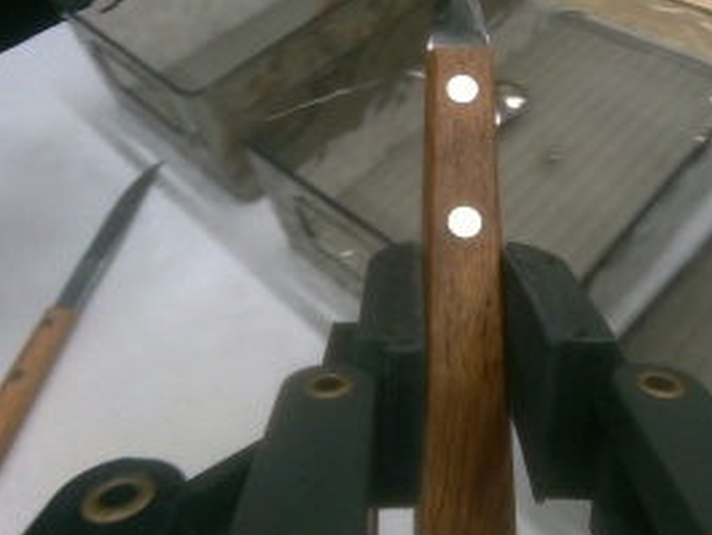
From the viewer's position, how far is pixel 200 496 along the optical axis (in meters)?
0.065

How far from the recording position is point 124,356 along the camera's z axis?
0.933 feet

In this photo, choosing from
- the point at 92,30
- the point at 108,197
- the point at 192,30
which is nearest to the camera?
the point at 92,30

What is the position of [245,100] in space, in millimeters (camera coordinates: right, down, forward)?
(-52, -80, 282)

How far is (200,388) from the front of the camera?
10.55 inches

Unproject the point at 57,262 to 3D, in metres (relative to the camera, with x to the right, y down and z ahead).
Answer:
(-0.158, -0.003, 0.326)

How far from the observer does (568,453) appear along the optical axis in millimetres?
74

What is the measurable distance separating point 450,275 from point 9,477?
0.247m

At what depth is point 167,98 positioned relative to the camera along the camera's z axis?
0.290 meters

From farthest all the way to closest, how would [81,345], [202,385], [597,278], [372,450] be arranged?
[81,345] → [202,385] → [597,278] → [372,450]

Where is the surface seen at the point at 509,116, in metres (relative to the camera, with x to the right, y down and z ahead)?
(0.089, -0.087, 0.330)

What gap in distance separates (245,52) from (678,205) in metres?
0.303

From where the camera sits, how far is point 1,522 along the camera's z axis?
24.8 centimetres

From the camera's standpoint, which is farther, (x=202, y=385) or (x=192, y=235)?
(x=192, y=235)

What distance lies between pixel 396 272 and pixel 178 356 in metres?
0.211

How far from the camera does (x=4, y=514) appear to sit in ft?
0.819

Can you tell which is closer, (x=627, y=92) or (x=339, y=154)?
(x=339, y=154)

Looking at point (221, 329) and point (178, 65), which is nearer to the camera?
point (221, 329)

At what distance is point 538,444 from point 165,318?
0.808 ft

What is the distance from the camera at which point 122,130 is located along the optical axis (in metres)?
0.382

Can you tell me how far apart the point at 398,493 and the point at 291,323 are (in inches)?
8.21

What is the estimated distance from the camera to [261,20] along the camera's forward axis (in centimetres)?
42.8

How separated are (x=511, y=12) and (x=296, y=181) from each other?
250 millimetres
